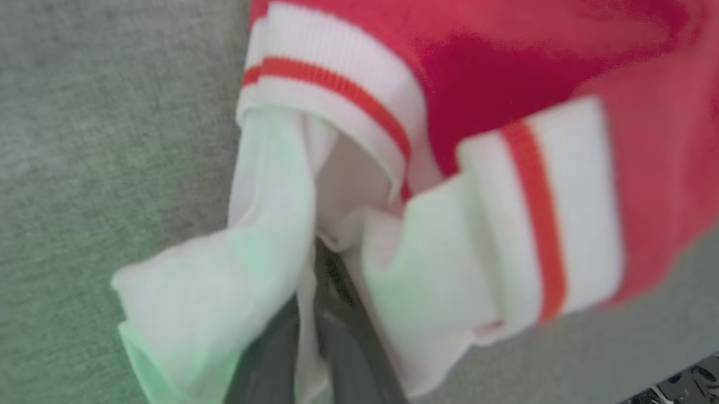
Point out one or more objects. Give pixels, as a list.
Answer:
- garment (512, 19)

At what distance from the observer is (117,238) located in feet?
0.304

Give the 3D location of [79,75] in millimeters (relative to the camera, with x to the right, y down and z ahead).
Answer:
(-69, -31, 84)

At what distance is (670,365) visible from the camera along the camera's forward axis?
0.173 m

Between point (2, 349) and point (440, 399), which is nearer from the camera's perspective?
point (2, 349)

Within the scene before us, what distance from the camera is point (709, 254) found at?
165 mm

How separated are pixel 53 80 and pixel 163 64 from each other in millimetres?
27

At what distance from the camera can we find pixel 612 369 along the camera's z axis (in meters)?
0.162

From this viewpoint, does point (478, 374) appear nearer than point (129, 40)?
No

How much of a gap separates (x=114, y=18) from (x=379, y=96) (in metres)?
0.069

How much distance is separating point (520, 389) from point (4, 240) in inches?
6.85

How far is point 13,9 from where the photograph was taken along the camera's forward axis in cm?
7.8

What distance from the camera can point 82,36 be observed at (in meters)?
0.083

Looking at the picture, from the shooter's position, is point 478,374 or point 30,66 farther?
point 478,374

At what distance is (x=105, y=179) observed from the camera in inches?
3.51

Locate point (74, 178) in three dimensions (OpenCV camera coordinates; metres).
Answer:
(-0.072, -0.006, 0.087)

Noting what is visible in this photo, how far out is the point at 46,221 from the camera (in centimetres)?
8.6
